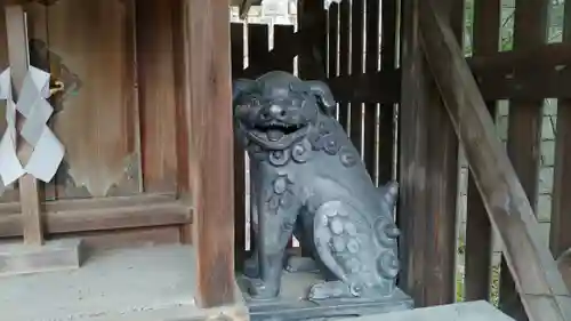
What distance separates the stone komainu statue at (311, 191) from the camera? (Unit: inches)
The distance between the lens and the stone komainu statue at (311, 191) is 89.4 inches.
